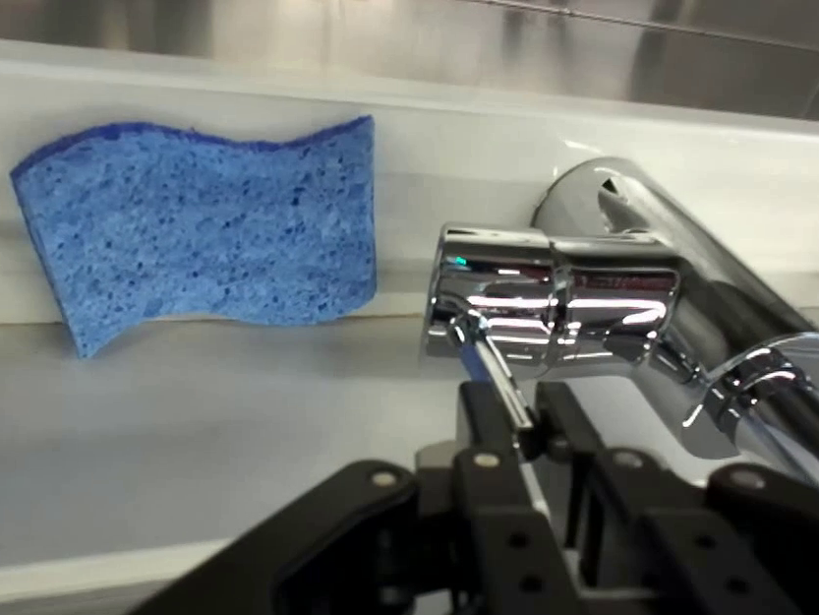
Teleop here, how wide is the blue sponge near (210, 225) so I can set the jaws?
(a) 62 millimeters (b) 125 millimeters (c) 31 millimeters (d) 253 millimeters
(a) 62 millimeters
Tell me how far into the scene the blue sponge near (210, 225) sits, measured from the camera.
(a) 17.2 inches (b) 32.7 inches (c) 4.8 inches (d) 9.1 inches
(d) 9.1 inches
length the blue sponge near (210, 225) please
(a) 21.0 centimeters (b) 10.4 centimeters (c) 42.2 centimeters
(b) 10.4 centimeters
